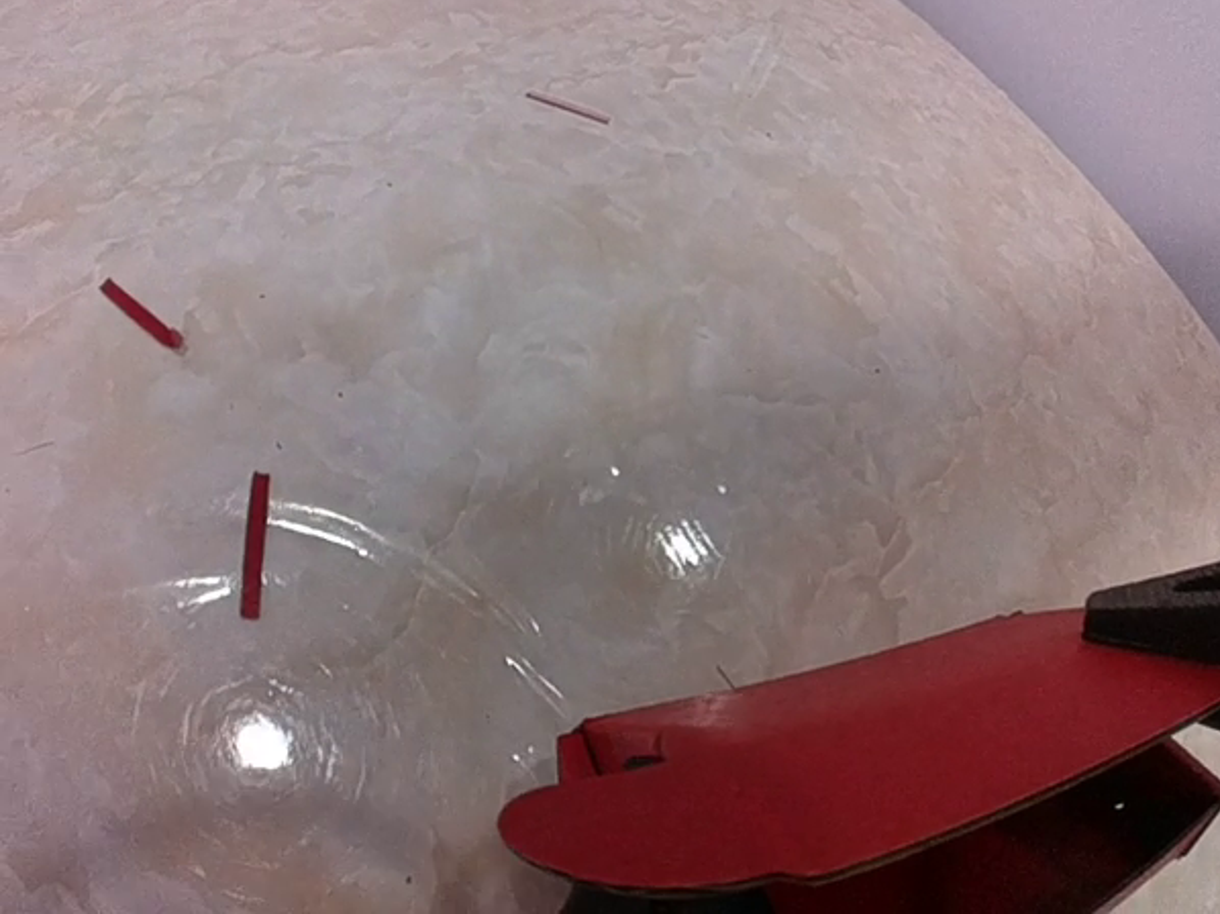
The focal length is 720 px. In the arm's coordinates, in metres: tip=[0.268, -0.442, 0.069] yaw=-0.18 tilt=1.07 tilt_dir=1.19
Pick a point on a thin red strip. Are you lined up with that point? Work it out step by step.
Thin red strip: at (170, 337)
Where the gripper would land if lowered straight down: (568, 804)
Offset right in the picture ≈ -0.120 m
Offset up in the picture ≈ 0.104 m
Picture right, in the arm's axes = (cos(yaw), sin(yaw)) = (cos(-0.18), sin(-0.18)) = (0.984, -0.179)
Picture up, in the arm's axes = (-sin(yaw), cos(yaw)) = (0.179, 0.984)
Move = offset right · picture right + offset up · picture up = -0.120 · (0.984, -0.179) + 0.104 · (0.179, 0.984) = (-0.099, 0.124) m
Target = tip + move = (0.268, -0.442) + (-0.099, 0.124) = (0.169, -0.318) m
Distance to move = √((-0.099)² + 0.124²) = 0.159 m
Lined up (within 0.02 m)? 0.159 ≥ 0.02, so no
